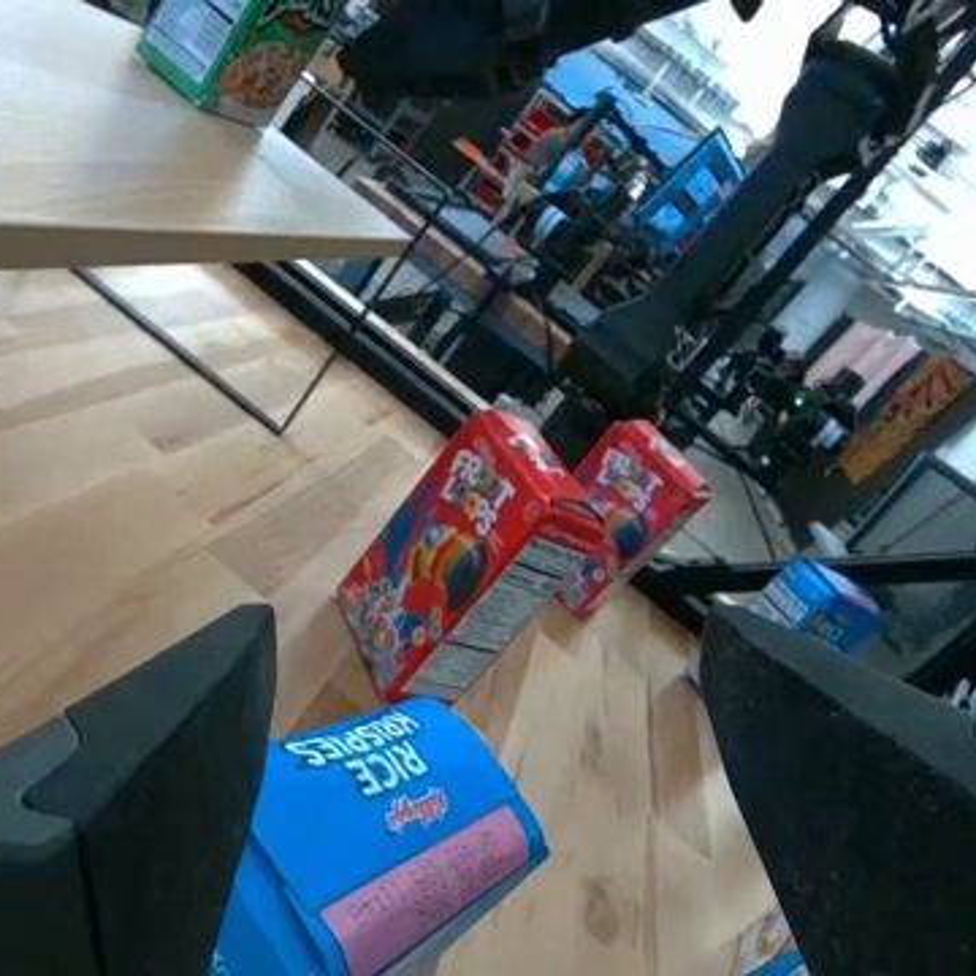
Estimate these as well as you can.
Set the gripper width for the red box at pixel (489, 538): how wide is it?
It measures about 80 mm.
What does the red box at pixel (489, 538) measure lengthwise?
It comes to about 129 mm.
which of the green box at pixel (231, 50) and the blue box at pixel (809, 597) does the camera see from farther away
The blue box is more distant.
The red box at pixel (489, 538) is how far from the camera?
I'd estimate 374 mm.
